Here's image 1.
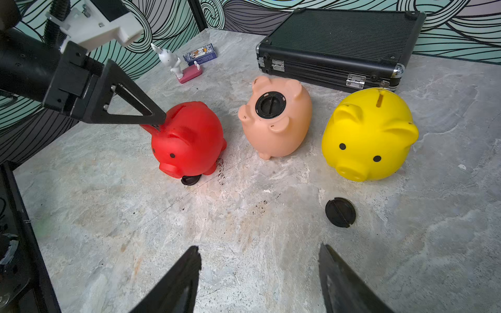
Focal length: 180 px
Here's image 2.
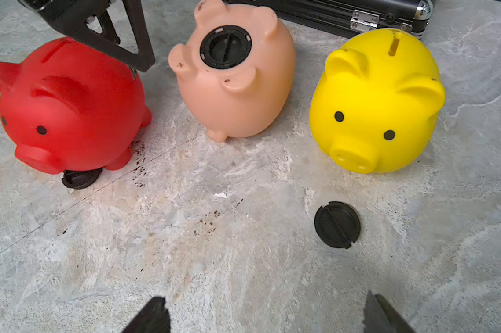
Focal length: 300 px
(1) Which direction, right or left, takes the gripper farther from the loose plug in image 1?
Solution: Left
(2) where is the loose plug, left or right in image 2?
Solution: Right
